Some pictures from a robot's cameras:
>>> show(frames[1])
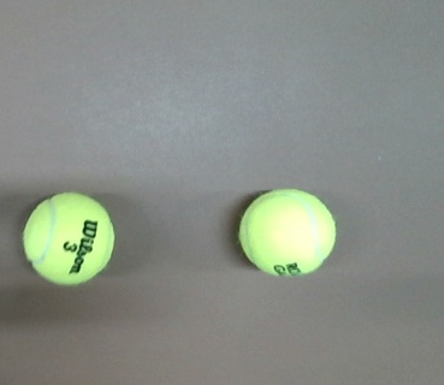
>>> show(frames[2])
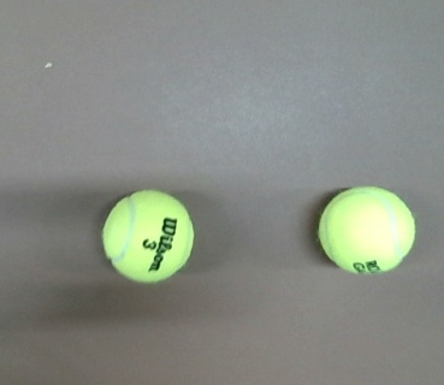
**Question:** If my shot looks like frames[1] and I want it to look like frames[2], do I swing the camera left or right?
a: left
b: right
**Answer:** a

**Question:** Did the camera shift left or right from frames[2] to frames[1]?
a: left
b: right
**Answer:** b

